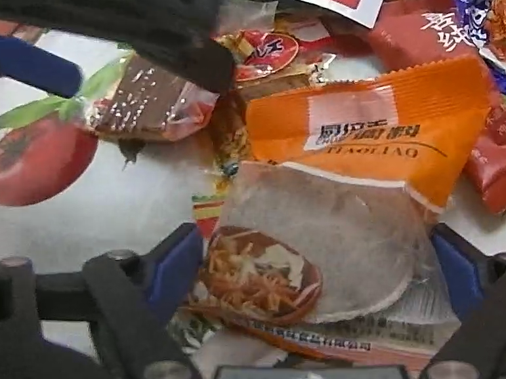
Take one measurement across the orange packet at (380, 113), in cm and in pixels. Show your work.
Physical size: about 6.3 cm
Edges: (289, 90), (478, 139)
Apparent size = sqrt((478 - 289)^2 + (139 - 90)^2) = 195 px
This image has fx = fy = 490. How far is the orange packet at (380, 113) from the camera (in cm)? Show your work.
Distance = focal length * physical size / apparent size = 490 * 6.3 / 195 = 15.8 cm
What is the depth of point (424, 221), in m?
0.123
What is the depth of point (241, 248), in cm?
12.8
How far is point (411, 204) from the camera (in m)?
0.121
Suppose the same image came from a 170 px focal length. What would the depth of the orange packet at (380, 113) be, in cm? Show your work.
Distance = focal length * physical size / apparent size = 170 * 6.3 / 195 = 5.5 cm
